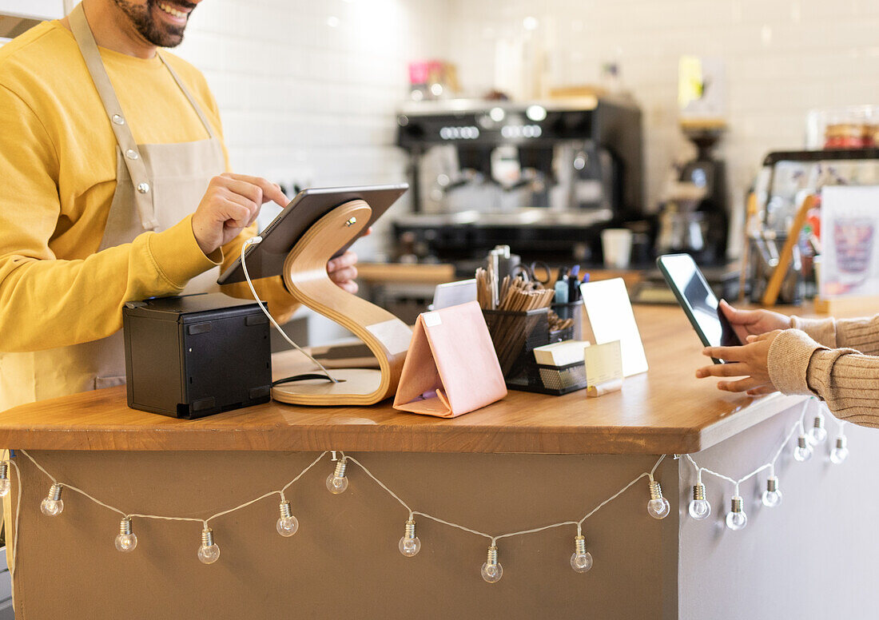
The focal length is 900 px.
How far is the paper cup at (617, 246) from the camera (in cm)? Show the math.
Opposite edges: (617, 228), (617, 269)
Physical span parallel to the image plane ≈ 19.3 cm
Span in pixels = 269 − 228 = 41 px
Depth = focal length × physical span / span in pixels = 900 × 19.3 / 41 = 423.7 cm
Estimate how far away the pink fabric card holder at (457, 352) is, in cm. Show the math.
Opposite edges: (455, 305), (454, 417)
Physical span parallel to the image plane ≈ 18.8 cm
Span in pixels = √((455 − 454)² + (417 − 305)²) = 112 px
Depth = focal length × physical span / span in pixels = 900 × 18.8 / 112 = 151.1 cm
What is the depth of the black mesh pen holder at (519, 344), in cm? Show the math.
Opposite edges: (515, 312), (515, 389)
Physical span parallel to the image plane ≈ 14.2 cm
Span in pixels = 389 − 312 = 77 px
Depth = focal length × physical span / span in pixels = 900 × 14.2 / 77 = 166.0 cm
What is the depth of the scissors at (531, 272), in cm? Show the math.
Opposite edges: (513, 267), (551, 276)
Physical span parallel to the image plane ≈ 8.2 cm
Span in pixels = √((551 − 513)² + (276 − 267)²) = 39 px
Depth = focal length × physical span / span in pixels = 900 × 8.2 / 39 = 189.2 cm
